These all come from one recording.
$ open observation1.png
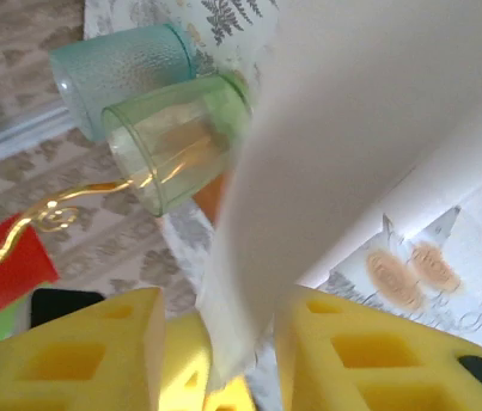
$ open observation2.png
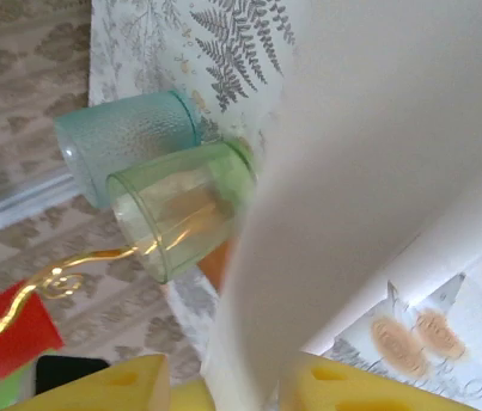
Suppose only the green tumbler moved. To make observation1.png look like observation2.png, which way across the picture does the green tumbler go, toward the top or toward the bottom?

toward the bottom

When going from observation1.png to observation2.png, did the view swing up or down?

up

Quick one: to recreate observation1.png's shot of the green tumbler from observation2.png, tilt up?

no

